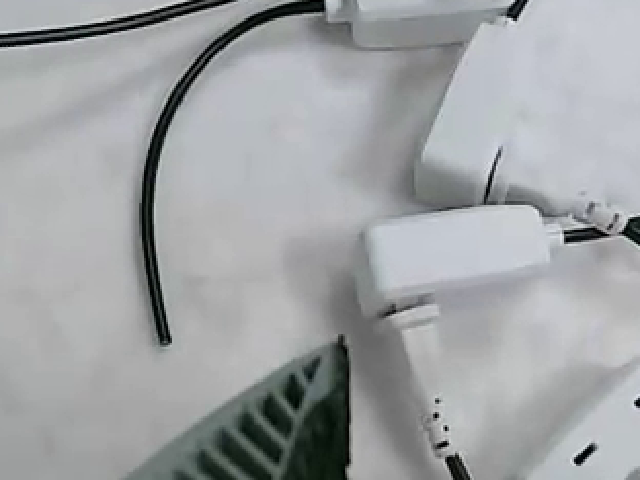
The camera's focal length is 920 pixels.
distance camera the loose flat white plug at pixel (454, 253)
Answer in cm. No need to be exact. Write numbers in words.
twenty-three centimetres
Guess how far the surface at (433, 417) is from the lens. Answer in cm. No need to be exact. Write numbers in words.
twenty-three centimetres
What is the true 3D distance from the surface at (364, 117) to the surface at (187, 220), in cm? No need to be exact. Write numbers in words.
six centimetres
What is the depth separation between the surface at (296, 464) and the surface at (187, 220), the farther of the two, in cm? No need to be exact. Write numbers in words.
seventeen centimetres
i need the depth for the surface at (234, 357)
Answer in cm. No need to be exact. Write numbers in words.
twenty-six centimetres
